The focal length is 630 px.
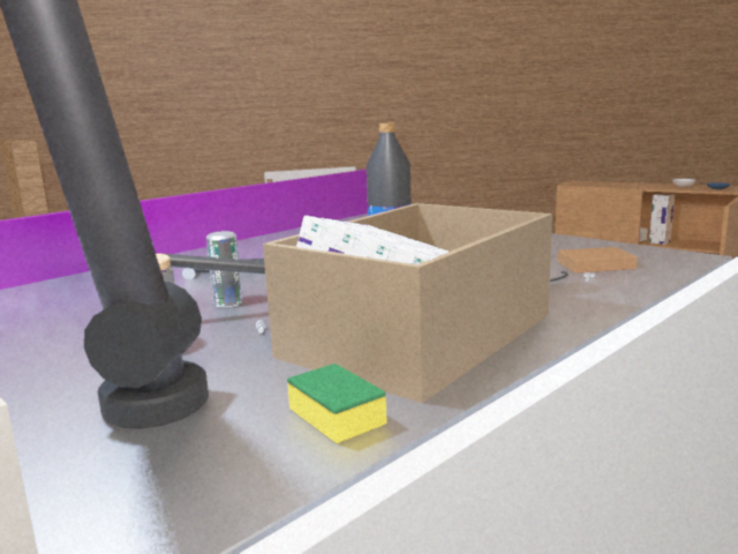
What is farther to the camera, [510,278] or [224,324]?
[224,324]

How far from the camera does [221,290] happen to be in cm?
114.5

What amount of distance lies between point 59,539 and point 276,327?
409 millimetres

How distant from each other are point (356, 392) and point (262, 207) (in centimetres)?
115.5

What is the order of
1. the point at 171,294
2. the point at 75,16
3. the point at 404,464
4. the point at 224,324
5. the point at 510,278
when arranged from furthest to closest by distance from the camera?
the point at 224,324 > the point at 510,278 > the point at 171,294 > the point at 75,16 > the point at 404,464

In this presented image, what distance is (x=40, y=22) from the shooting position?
647 mm

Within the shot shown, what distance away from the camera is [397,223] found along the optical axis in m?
1.107

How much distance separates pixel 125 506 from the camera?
59.0 cm

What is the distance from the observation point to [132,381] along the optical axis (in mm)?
725

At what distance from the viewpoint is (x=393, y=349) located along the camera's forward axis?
2.537 ft

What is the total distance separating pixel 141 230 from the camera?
2.381ft

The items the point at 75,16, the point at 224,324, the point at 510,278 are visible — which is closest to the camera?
the point at 75,16

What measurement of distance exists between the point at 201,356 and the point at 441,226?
1.545 ft

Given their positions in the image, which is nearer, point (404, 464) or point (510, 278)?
point (404, 464)

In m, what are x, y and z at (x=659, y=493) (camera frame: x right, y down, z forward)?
(0.286, 0.213, 0.623)

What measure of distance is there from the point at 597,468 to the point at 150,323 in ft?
1.572

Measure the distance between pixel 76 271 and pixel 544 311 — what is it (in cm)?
104.6

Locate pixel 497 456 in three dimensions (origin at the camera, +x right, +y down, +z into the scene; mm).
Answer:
(80, 111, 393)

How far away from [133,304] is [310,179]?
1.216 metres

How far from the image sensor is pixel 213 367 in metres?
0.897

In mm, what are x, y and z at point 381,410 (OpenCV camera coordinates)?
(14, 149, 709)

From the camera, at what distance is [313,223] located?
0.848 metres
